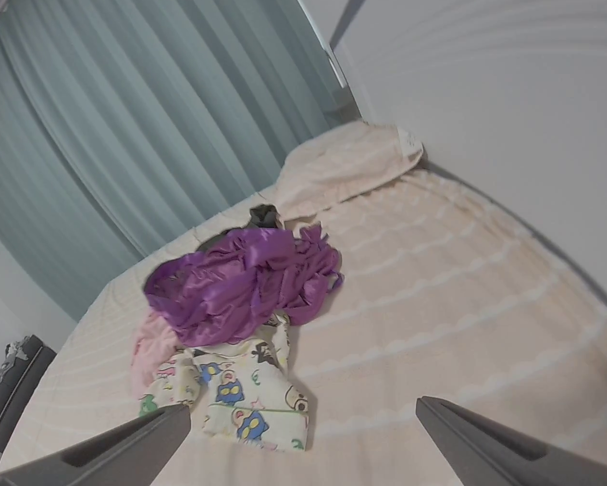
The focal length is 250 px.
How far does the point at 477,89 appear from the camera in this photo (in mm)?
266

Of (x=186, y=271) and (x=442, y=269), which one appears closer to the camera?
(x=442, y=269)

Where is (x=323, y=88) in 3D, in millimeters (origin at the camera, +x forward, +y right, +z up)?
(1362, 118, 910)

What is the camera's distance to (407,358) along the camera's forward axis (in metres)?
0.249

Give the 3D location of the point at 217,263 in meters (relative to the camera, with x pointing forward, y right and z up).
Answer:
(0.438, -0.156, -0.035)

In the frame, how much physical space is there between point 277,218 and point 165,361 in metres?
0.426

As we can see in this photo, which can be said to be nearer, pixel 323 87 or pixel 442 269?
pixel 442 269

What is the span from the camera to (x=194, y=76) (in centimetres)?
122.0

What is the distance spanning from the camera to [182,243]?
3.799ft

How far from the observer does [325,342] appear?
1.058 feet

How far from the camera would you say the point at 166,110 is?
129.4 centimetres

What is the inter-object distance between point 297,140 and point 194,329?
1405mm

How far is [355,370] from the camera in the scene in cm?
26.6

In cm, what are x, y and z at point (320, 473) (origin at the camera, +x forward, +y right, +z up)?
(17.9, 1.9, -22.2)

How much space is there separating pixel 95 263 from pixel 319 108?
83.86 inches

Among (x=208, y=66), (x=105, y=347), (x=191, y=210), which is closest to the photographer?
(x=105, y=347)

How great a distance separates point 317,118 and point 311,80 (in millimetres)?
226

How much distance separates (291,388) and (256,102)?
4.888ft

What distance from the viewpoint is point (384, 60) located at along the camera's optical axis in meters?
0.521

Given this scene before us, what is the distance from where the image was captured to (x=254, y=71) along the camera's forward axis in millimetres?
1263

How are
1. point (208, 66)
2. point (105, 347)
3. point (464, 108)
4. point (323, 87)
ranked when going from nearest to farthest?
1. point (464, 108)
2. point (105, 347)
3. point (208, 66)
4. point (323, 87)

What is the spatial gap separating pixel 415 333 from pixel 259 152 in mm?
1409
